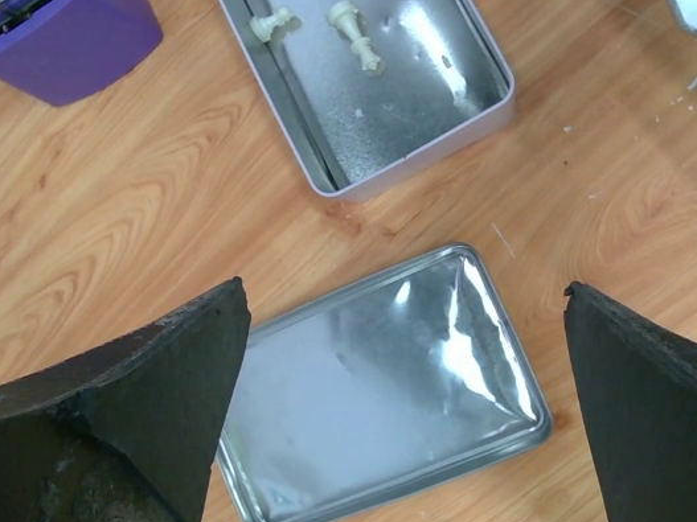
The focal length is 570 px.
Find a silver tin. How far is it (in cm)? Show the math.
Position in the image: (386, 395)
Edges: (326, 294), (407, 494)
Span in pixels = √((407 - 326)² + (494 - 294)²) = 216 px
True span ≈ 12.4 cm
Depth = focal length × true span / span in pixels = 570 × 12.4 / 216 = 32.7 cm
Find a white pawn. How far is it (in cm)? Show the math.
Position in the image: (344, 12)
Edges: (335, 4), (380, 67)
Span in pixels = √((380 - 335)² + (67 - 4)²) = 77 px
True span ≈ 4.4 cm
Depth = focal length × true span / span in pixels = 570 × 4.4 / 77 = 32.6 cm
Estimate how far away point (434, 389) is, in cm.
32.6
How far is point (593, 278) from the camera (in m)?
0.314
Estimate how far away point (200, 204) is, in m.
0.359
